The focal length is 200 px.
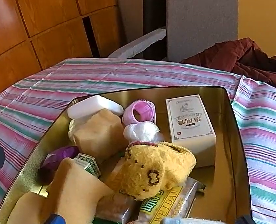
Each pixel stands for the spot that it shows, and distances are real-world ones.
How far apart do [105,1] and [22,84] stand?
0.869 metres

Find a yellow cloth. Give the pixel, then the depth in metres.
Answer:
(157, 169), 0.169 metres

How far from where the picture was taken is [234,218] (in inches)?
6.94

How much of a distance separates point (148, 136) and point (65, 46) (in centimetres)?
105.7

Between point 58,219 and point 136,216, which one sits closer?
point 58,219

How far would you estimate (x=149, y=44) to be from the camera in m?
0.933

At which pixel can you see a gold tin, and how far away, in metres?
(241, 162), 0.186 metres

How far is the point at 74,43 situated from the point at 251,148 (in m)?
1.154

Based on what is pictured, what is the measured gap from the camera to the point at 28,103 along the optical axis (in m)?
0.573

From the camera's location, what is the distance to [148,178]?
0.559 feet

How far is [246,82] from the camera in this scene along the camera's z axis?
412mm

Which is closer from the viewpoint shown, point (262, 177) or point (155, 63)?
point (262, 177)

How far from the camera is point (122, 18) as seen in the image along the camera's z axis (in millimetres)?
1445

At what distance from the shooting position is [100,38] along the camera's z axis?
4.239 ft

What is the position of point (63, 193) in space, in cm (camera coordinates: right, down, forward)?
(-7.2, 7.4, 17.1)

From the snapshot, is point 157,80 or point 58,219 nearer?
point 58,219

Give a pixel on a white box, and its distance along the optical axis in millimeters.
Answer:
[189,123], 240 millimeters

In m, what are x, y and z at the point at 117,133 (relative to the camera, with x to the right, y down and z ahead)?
(-0.029, 0.030, 0.277)

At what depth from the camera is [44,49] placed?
98.3cm

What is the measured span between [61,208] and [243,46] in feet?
1.997
